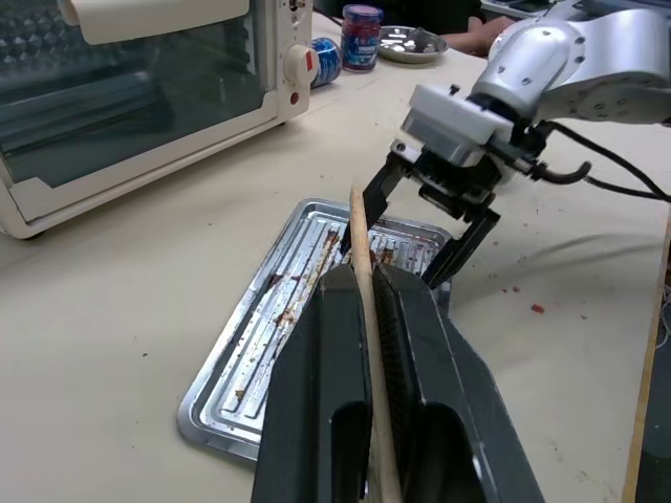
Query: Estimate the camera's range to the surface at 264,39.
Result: 0.371 m
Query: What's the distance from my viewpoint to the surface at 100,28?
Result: 0.239 m
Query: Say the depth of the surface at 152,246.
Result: 0.326 m
